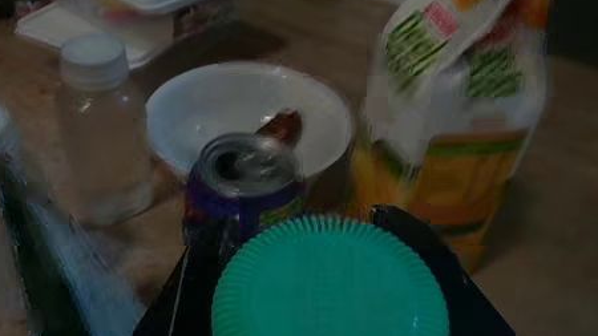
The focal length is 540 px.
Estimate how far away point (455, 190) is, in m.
0.287
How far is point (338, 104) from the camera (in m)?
0.425
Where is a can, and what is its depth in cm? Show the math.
Pixel: (243, 179)
Opposite edges: (187, 183), (301, 191)
Span in pixels = √((301 − 187)² + (191 − 183)²) = 114 px
Physical span ≈ 5.8 cm
Depth = focal length × physical span ÷ span in pixels = 540 × 5.8 ÷ 114 = 27.5 cm
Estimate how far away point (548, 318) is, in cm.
34.1
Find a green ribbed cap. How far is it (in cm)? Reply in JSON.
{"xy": [332, 324], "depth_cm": 6.2}
